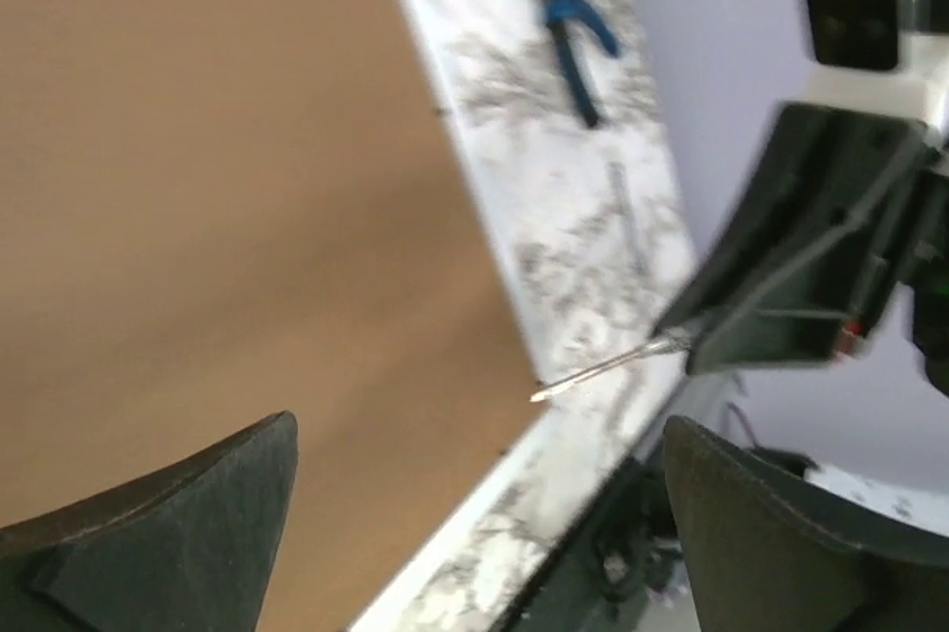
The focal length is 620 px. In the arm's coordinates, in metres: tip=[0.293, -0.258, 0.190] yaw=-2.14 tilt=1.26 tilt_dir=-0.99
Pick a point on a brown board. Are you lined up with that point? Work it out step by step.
Brown board: pixel (242, 240)
Spot straight below the gripper: (186, 441)
Error right in the picture ≈ 0.015 m
Error up in the picture ≈ 0.088 m
Picture right, in the arm's axes = (cos(yaw), sin(yaw)) = (cos(-2.14), sin(-2.14)) = (-0.539, -0.842)
Picture up, in the arm's axes = (-sin(yaw), cos(yaw)) = (0.842, -0.539)
Move = error right × picture right + error up × picture up = 0.015 × (-0.539, -0.842) + 0.088 × (0.842, -0.539) = (0.066, -0.060) m
Goal = tip + move = (0.293, -0.258) + (0.066, -0.060) = (0.359, -0.318) m
Length of the move = √(0.066² + (-0.060)²) = 0.089 m
Lined up (within 0.02 m)? 0.089 ≥ 0.02, so no
